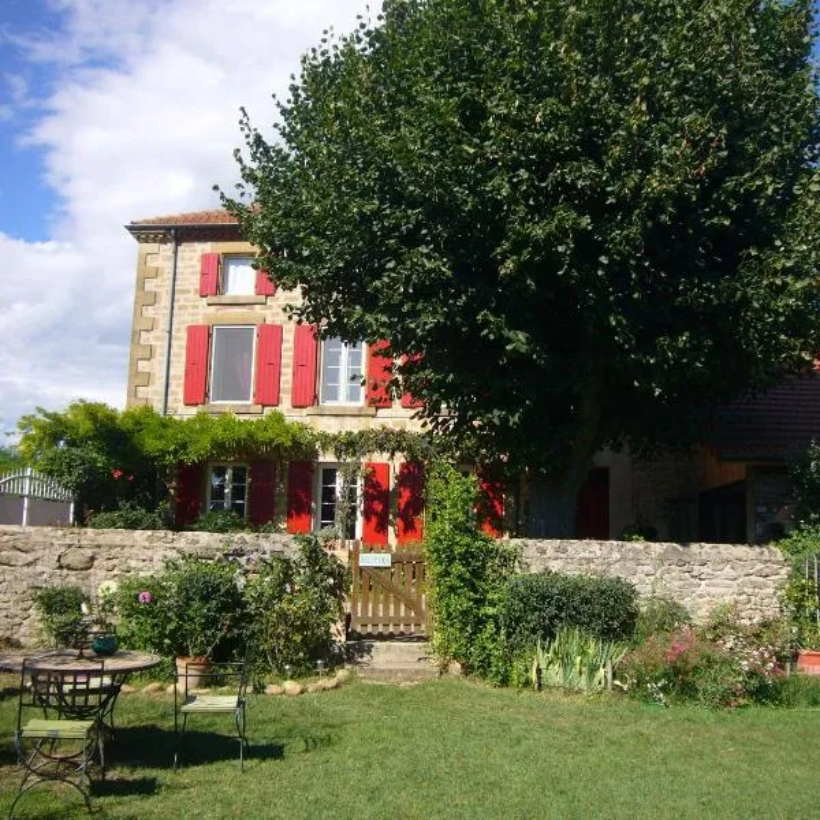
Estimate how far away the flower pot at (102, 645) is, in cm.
671.5
